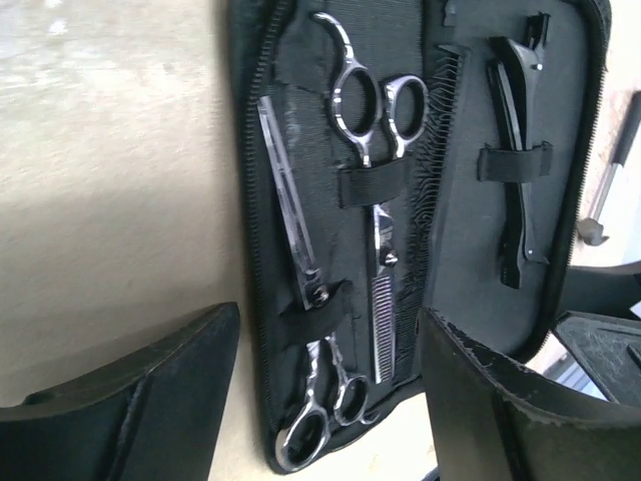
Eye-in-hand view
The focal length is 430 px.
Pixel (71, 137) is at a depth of 11 centimeters.
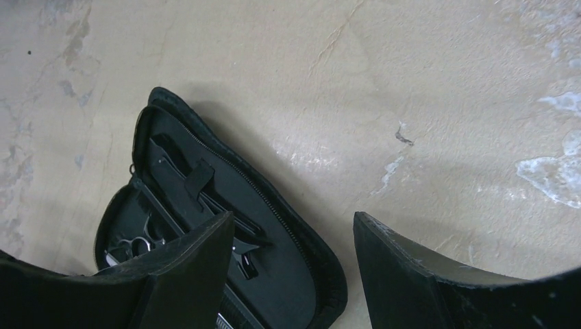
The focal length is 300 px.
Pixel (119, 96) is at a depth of 31 centimeters.
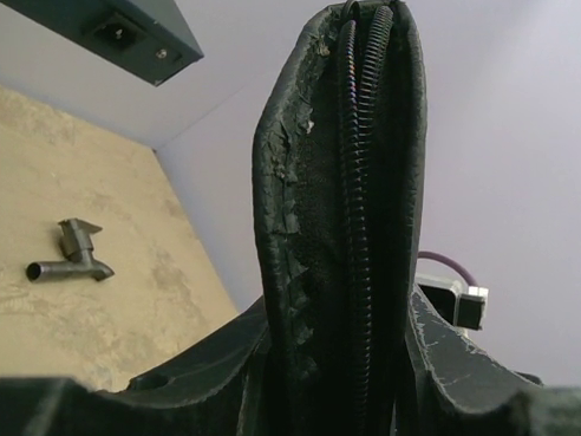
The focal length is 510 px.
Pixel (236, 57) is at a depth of 91 centimeters.
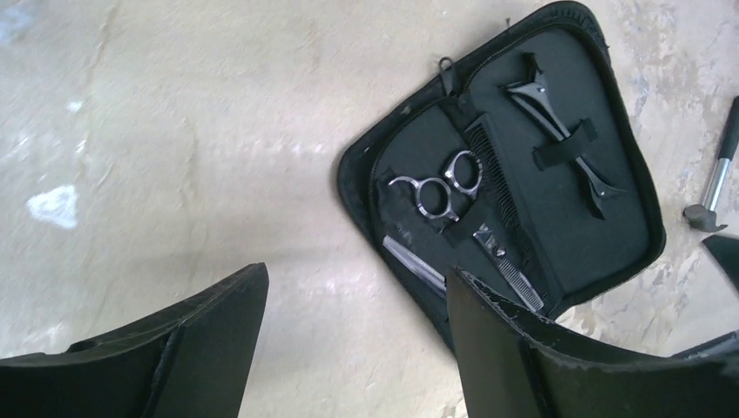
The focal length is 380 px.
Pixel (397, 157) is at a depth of 21 centimeters.
